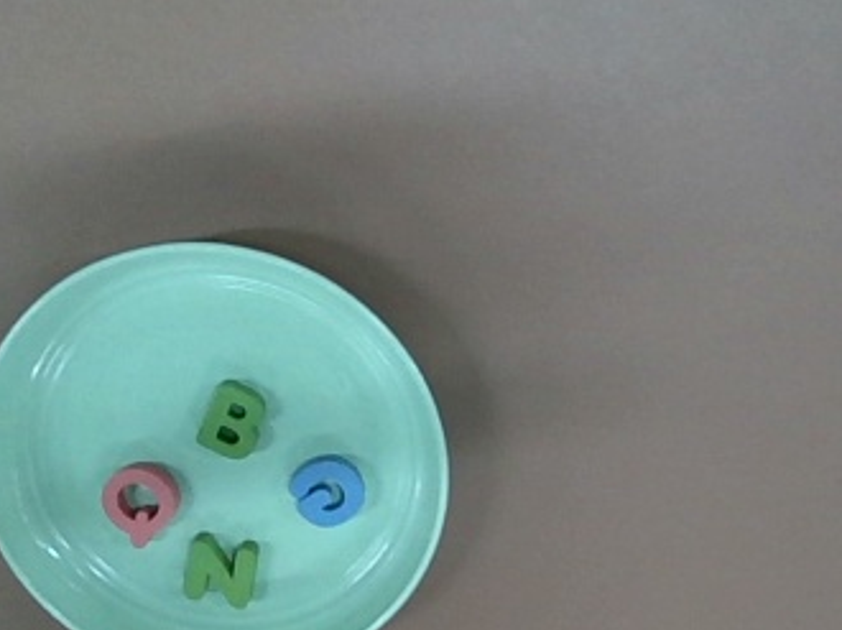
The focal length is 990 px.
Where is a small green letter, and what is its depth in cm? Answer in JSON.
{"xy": [233, 419], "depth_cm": 42.2}
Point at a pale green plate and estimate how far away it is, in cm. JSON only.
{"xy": [103, 378], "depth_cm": 42.2}
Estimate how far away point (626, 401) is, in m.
0.436
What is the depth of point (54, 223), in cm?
40.5
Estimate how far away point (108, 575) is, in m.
0.446
